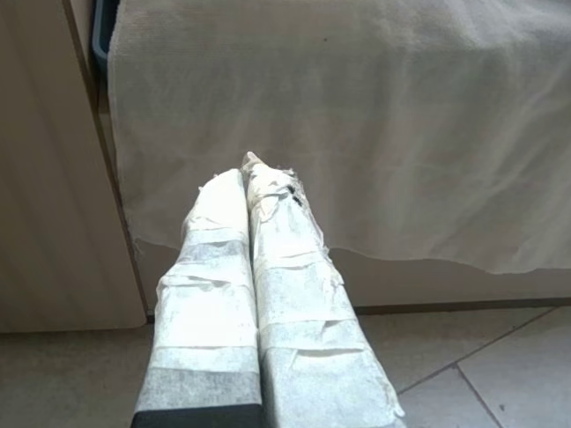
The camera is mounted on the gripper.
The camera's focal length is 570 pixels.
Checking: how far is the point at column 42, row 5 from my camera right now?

Approximately 0.279 meters.

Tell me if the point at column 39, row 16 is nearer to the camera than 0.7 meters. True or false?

True.

